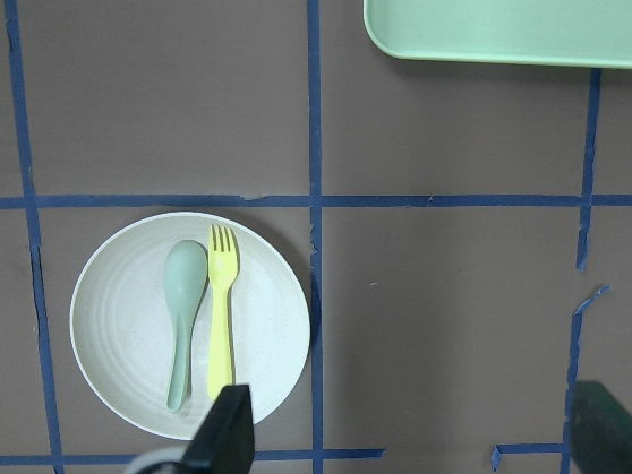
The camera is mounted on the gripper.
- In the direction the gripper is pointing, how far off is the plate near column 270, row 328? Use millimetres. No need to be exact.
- The forward offset of the plate near column 270, row 328 from the gripper's fingertips along the gripper's pointing direction is 297 millimetres.
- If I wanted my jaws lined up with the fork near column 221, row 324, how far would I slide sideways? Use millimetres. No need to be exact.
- Taken left-right from the claw, the fork near column 221, row 324 is located 146 millimetres left.
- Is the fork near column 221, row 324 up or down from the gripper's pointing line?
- In the tool frame, the vertical direction toward the fork near column 221, row 324 is down.
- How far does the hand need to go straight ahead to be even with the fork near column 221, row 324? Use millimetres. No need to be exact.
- Projected onto the approach axis, the distance from the fingertips to the fork near column 221, row 324 comes to 282 millimetres.
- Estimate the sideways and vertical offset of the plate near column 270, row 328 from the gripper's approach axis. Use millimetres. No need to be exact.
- The sideways and vertical offset from the gripper's axis to the plate near column 270, row 328 is 108 millimetres left and 77 millimetres down.
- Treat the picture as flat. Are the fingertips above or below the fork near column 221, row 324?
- In the picture, the fingertips are below the fork near column 221, row 324.
